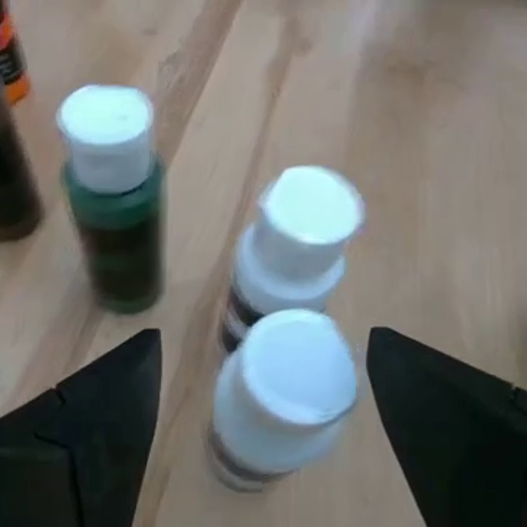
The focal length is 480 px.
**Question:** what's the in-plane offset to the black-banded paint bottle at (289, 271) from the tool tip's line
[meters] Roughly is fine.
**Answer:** Move 0.01 metres to the right and 0.01 metres up to align with the black-banded paint bottle at (289, 271).

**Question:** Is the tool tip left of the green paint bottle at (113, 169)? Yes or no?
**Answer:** no

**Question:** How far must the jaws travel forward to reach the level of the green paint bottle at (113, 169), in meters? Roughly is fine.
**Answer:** 0.05 metres in the pointing direction.

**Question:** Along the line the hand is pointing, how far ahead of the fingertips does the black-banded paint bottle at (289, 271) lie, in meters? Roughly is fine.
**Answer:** About 0.03 metres, forward only.

